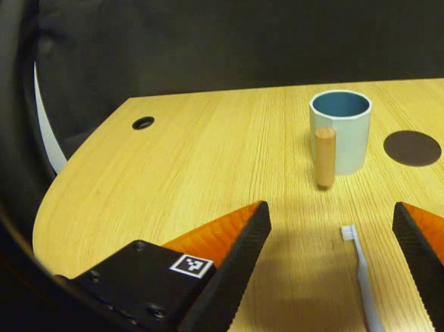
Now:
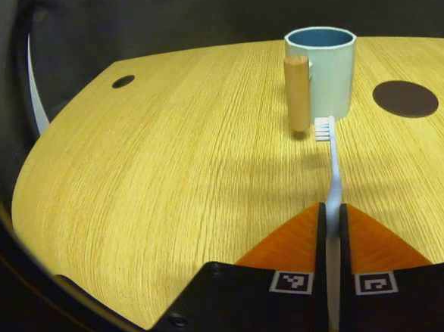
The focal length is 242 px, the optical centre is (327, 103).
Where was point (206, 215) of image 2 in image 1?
hidden
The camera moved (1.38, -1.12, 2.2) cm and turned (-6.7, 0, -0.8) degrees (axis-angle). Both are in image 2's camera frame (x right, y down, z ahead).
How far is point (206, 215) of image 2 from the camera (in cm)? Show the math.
Same point in image 1: hidden, so can't triangulate
Estimated depth ~ 17.9 cm
